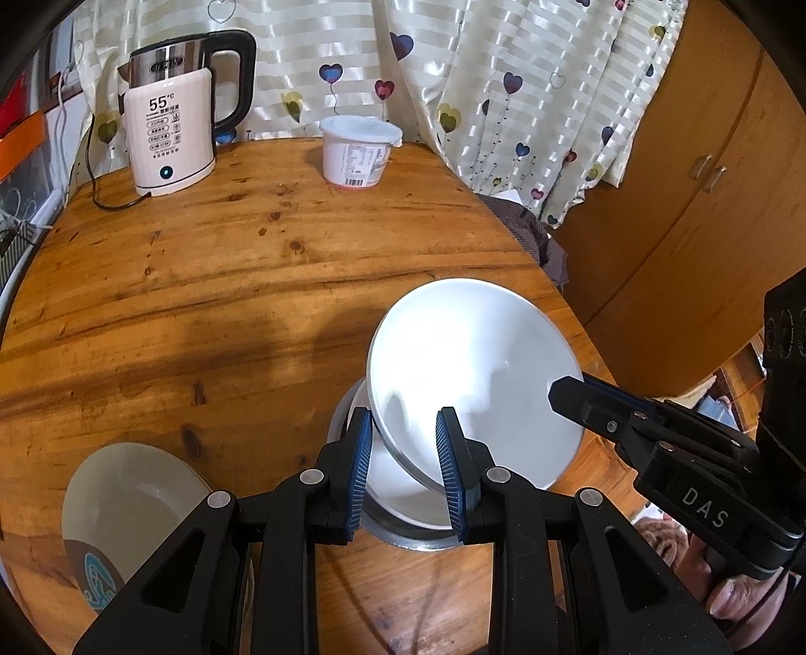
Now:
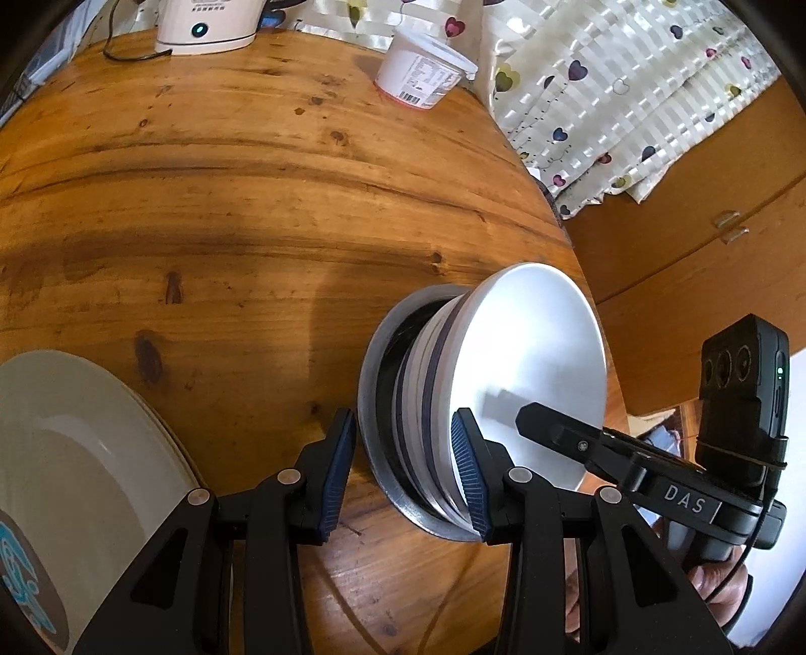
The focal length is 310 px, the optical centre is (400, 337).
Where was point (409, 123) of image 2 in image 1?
[357, 208]
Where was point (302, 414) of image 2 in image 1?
[295, 464]
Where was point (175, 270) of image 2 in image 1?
[198, 382]
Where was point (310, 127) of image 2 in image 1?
[272, 244]
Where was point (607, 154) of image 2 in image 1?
[571, 151]
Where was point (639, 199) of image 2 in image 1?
[616, 183]
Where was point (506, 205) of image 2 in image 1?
[459, 252]
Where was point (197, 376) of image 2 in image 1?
[224, 448]
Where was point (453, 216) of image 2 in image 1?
[403, 284]
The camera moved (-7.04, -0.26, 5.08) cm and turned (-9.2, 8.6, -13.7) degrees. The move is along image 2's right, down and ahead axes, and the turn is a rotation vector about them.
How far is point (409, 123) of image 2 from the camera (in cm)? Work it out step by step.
Match in image 1: (357, 208)
Lens distortion: too large to triangulate
Estimated depth ≈ 28.9 cm
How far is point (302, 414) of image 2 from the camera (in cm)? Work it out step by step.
Match in image 1: (295, 464)
Lens distortion: too large to triangulate
Estimated depth ≈ 14.0 cm
